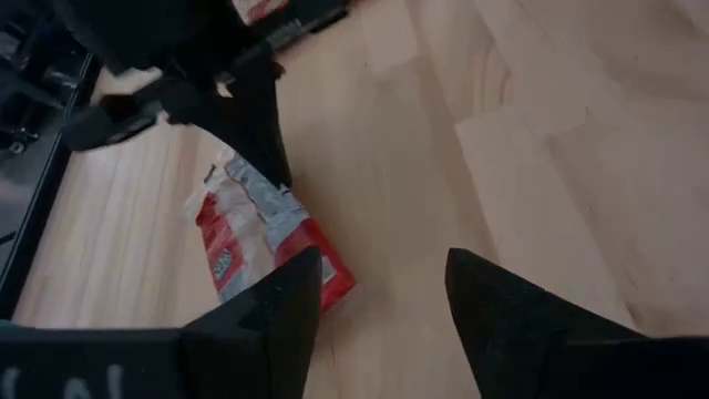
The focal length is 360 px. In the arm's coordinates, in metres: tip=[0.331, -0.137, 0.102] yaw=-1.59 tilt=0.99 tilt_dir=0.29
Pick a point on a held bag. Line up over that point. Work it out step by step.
Held bag: at (264, 237)
Spot straight below the gripper: (461, 336)
Error right in the picture: about -0.114 m
Error up in the picture: about 0.069 m
Picture right, in the arm's axes = (cos(yaw), sin(yaw)) = (cos(-1.59), sin(-1.59)) = (-0.019, -1.000)
Picture up, in the arm's axes = (-sin(yaw), cos(yaw)) = (1.000, -0.019)
Move = error right * picture right + error up * picture up = -0.114 * (-0.019, -1.000) + 0.069 * (1.000, -0.019) = (0.071, 0.113) m
New position = tip + move = (0.331, -0.137) + (0.071, 0.113) = (0.402, -0.024) m
Length of the move = sqrt(0.071^2 + 0.113^2) = 0.133 m
Lined up already (within 0.02 m)? 0.133 >= 0.02, so no
